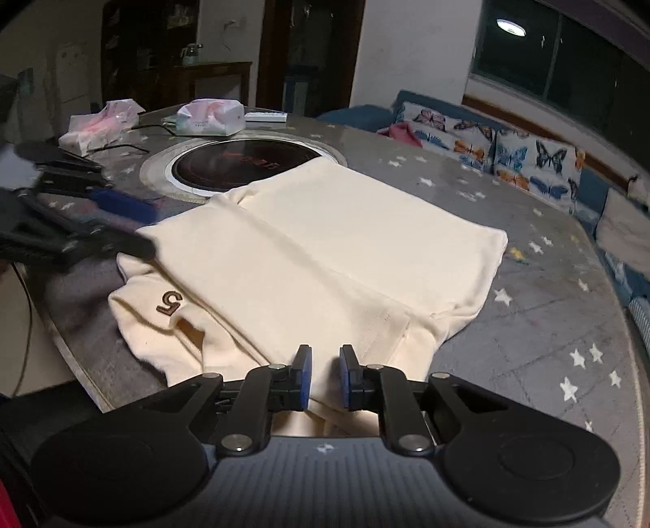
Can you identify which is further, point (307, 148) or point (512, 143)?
point (512, 143)

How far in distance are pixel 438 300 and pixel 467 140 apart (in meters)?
1.72

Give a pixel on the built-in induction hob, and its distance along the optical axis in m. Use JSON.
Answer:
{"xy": [240, 166], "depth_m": 0.406}

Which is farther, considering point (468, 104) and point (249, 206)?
point (468, 104)

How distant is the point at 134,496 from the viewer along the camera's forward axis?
0.03m

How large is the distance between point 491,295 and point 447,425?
22.5 centimetres

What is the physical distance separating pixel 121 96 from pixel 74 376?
14.904 ft

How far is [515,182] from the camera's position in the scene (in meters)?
1.45

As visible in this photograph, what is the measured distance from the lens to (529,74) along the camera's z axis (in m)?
1.65

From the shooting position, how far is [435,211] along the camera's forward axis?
0.34 m

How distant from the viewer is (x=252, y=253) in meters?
0.22

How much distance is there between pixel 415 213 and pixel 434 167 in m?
0.25

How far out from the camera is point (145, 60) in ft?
8.55

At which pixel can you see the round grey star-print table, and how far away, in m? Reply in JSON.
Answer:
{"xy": [528, 345], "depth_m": 0.206}

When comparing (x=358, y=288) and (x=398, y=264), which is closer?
(x=358, y=288)

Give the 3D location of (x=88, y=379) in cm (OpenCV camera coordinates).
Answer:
(-15.3, 6.4, 14.2)

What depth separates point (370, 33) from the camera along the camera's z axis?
1553 mm

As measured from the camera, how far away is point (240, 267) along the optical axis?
0.21m

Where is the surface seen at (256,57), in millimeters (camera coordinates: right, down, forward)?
(-583, -1901, 1999)
